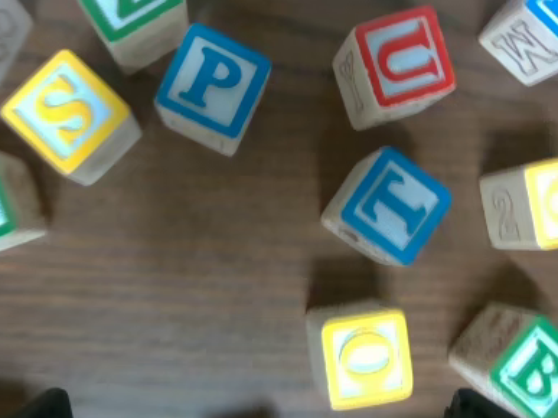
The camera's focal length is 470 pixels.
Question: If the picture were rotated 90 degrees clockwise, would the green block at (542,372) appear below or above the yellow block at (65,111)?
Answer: below

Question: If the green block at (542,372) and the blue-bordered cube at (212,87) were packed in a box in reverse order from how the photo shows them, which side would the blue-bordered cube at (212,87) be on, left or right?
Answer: right

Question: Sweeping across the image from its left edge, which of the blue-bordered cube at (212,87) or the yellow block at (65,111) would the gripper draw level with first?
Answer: the yellow block

